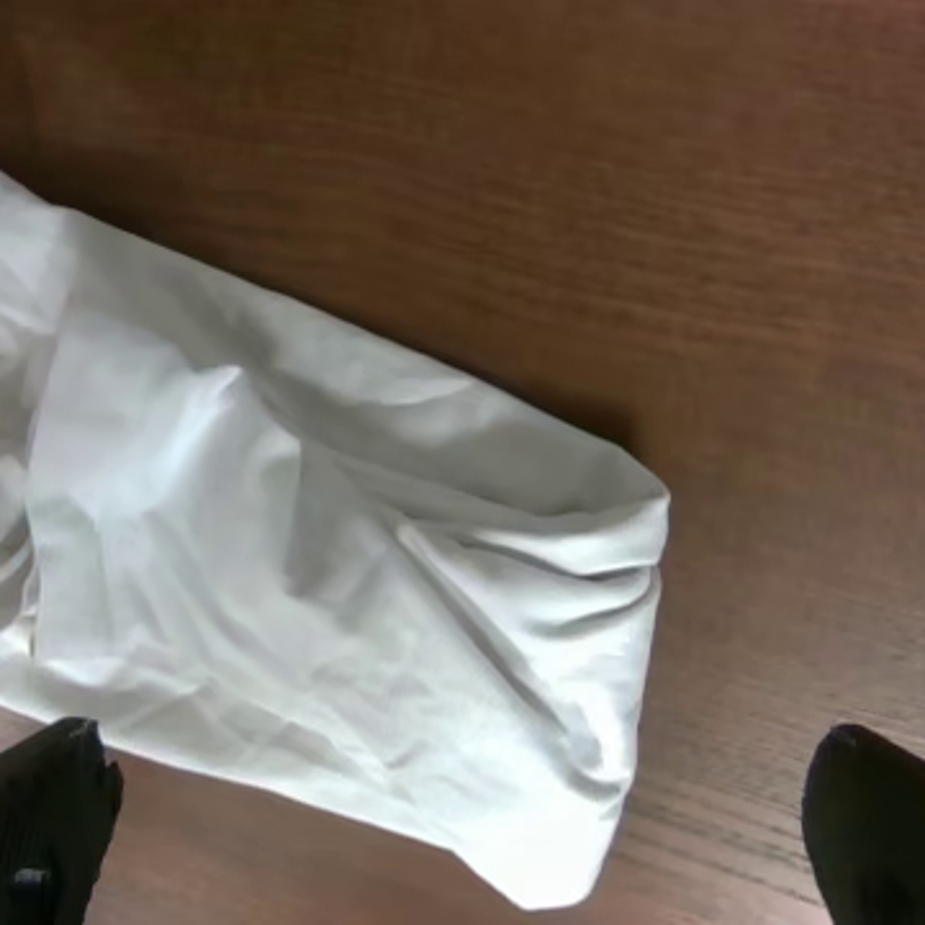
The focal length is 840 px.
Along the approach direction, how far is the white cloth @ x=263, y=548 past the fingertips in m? 0.147 meters
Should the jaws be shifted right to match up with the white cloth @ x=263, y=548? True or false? false
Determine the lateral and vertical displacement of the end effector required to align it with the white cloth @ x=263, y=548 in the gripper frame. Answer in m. left by 0.060 meters, down by 0.058 meters
